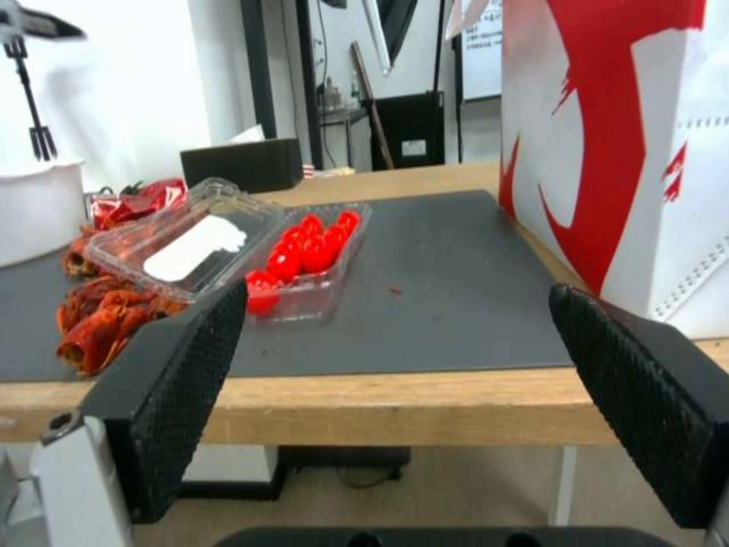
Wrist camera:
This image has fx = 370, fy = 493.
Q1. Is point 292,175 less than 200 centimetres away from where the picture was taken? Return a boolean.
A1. True

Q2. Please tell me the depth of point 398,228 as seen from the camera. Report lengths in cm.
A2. 47.0 centimetres

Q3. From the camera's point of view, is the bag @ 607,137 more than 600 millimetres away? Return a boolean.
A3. False

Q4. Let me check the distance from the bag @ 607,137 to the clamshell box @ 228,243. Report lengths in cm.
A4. 34.0 centimetres

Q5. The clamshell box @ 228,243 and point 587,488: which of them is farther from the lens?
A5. Point 587,488

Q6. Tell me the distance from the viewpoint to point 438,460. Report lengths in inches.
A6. 47.5 inches

